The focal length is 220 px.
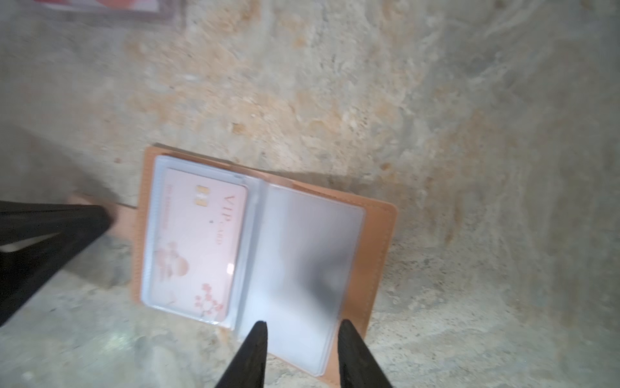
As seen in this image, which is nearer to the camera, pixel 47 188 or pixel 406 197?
pixel 406 197

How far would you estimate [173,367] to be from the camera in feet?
0.533

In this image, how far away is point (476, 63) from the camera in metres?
0.120

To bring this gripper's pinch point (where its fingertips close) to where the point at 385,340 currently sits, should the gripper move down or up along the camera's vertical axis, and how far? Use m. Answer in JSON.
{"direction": "down", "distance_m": 0.032}

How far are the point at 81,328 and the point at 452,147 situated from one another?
0.286 m

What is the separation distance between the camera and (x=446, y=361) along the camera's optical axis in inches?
5.56

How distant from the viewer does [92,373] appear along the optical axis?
0.171m

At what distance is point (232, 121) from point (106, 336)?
0.587 ft

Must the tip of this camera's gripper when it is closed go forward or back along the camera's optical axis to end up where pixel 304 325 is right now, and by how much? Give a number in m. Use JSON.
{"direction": "forward", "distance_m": 0.052}

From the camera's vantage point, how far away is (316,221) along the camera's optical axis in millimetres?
138

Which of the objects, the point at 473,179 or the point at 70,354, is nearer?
the point at 473,179

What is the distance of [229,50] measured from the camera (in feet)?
0.434

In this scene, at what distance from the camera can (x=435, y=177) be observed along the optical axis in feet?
0.423

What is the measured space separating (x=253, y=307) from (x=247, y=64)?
146 millimetres

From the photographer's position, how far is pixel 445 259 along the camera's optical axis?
0.439ft

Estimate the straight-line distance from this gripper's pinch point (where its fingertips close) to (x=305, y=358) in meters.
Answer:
0.073

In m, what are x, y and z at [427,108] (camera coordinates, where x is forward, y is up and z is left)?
(0.125, 0.052, -0.073)

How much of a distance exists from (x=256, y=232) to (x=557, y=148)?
179 millimetres

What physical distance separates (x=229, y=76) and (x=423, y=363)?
0.212 meters

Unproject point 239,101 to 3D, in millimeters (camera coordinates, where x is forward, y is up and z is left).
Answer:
(135, 61, 38)

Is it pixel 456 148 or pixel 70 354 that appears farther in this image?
pixel 70 354

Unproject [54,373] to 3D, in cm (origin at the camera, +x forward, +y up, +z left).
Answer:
(17.5, -12.6, 19.9)

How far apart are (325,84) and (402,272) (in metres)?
0.118

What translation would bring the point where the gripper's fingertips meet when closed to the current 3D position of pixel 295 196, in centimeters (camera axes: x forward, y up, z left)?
(4.2, 5.6, 0.4)

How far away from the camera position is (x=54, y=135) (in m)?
0.151
